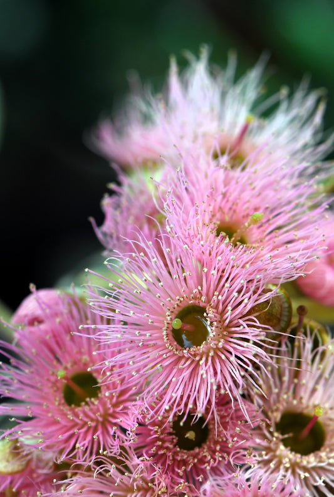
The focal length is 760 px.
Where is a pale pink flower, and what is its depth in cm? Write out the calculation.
Pixel: (213, 117)
Edges: (101, 123), (323, 113)
Size in pixels = √((323 - 101)² + (123 - 113)²) = 222 px
True size ≈ 4.2 cm
Distance = focal length · true size / size in pixels = 760 · 4.2 / 222 = 14.4 cm
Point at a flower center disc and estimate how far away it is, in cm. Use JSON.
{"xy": [295, 430], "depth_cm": 11.3}
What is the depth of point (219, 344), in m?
0.105
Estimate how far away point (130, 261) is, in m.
0.107
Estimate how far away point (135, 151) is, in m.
0.151
